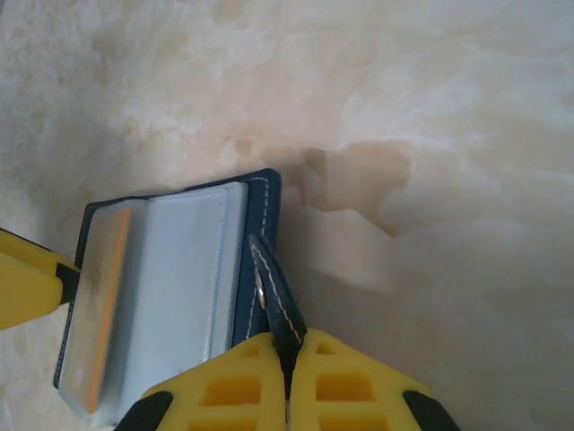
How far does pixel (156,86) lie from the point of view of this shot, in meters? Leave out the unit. 0.19
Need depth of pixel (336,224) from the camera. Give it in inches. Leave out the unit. 5
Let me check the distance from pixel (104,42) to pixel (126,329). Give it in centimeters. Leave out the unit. 20
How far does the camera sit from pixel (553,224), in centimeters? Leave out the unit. 8
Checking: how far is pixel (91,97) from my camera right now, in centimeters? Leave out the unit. 24
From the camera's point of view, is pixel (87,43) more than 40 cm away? No.
